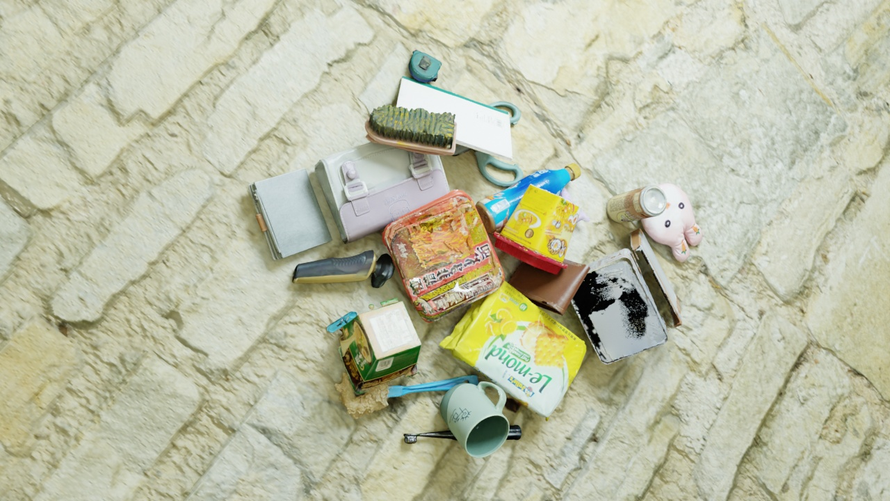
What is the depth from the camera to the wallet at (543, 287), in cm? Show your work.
Edges: (519, 263), (574, 295)
Physical span across the line of sight ≈ 11.3 cm
Span in the image = √((574 − 519)² + (295 − 263)²) = 64 px
Focal length ≈ 640 px
Depth = focal length × physical span / span in the image = 640 × 11.3 / 64 = 113.0 cm
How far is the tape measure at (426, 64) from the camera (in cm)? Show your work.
Edges: (409, 62), (438, 73)
Physical span across the line of sight ≈ 5.6 cm
Span in the image = √((438 − 409)² + (73 − 62)²) = 31 px
Depth = focal length × physical span / span in the image = 640 × 5.6 / 31 = 115.6 cm
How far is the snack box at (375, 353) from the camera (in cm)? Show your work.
Edges: (343, 361), (416, 331)
Physical span across the line of sight ≈ 12.6 cm
Span in the image = √((416 − 343)² + (361 − 331)²) = 79 px
Depth = focal length × physical span / span in the image = 640 × 12.6 / 79 = 102.1 cm
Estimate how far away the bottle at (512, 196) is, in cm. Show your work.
Edges: (482, 222), (576, 164)
Physical span across the line of sight ≈ 20.2 cm
Span in the image = √((576 − 482)² + (222 − 164)²) = 110 px
Depth = focal length × physical span / span in the image = 640 × 20.2 / 110 = 117.5 cm
